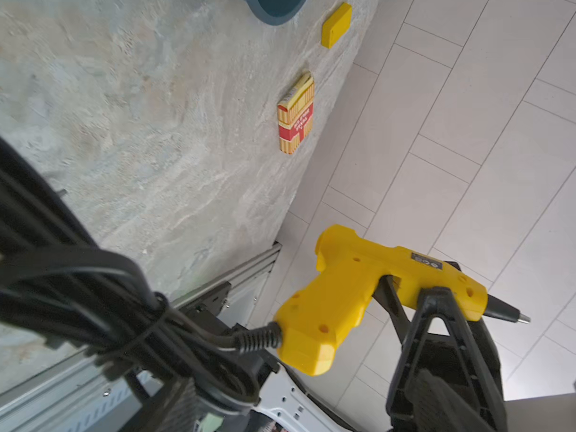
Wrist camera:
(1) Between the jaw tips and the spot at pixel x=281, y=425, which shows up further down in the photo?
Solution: the spot at pixel x=281, y=425
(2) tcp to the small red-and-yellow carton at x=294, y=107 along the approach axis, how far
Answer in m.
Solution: about 0.385 meters
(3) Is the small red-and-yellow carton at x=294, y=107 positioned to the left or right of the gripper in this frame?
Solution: left
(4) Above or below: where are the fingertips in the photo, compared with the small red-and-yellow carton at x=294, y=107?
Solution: below
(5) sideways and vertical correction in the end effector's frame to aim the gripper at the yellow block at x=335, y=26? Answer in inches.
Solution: 1.5 inches right / 4.0 inches up
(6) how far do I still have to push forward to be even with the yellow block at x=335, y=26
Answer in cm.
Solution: about 43.1 centimeters
